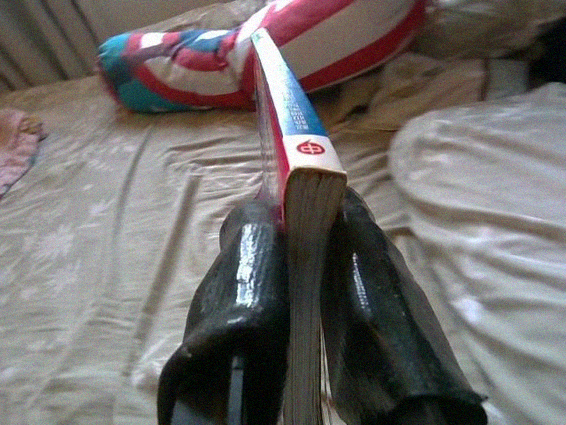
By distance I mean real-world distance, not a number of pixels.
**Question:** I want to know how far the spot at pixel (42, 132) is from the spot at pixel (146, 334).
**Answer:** about 0.845 m

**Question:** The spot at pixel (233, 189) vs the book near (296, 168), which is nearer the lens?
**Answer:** the book near (296, 168)

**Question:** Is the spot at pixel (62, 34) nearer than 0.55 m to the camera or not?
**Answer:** no

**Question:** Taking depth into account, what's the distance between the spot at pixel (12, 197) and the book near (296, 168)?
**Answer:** about 0.977 m

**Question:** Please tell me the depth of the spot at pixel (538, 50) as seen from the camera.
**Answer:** about 0.721 m

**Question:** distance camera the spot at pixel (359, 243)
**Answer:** about 0.068 m

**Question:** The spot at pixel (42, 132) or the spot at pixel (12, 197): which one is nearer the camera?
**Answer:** the spot at pixel (12, 197)

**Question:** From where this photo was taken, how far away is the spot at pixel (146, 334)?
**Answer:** about 0.467 m

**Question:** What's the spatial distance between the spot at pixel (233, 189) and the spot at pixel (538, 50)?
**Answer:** about 0.687 m

